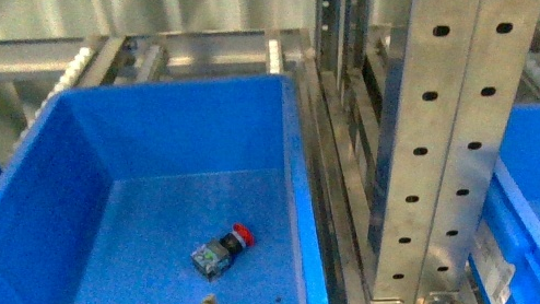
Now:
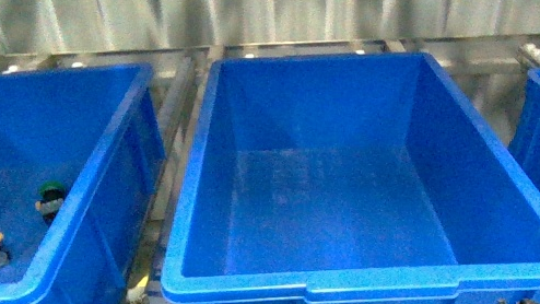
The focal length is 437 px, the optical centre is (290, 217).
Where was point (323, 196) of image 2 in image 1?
hidden
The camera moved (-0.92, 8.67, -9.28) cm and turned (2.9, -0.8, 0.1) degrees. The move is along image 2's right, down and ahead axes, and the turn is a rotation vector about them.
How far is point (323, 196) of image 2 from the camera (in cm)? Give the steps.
Match in image 1: hidden, so can't triangulate
Depth by eye ≈ 71.4 cm
